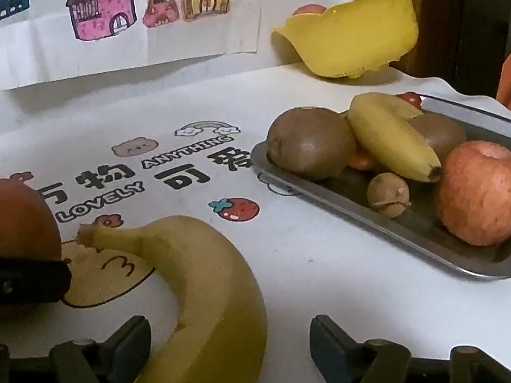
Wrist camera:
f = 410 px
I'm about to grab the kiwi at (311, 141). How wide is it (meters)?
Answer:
Approximately 0.059 m.
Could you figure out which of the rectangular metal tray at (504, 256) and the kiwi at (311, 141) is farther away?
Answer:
the kiwi
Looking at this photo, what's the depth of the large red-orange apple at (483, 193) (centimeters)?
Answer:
It's about 19.6 cm away.
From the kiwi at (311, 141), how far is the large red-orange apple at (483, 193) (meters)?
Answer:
Best guess: 0.115 m.
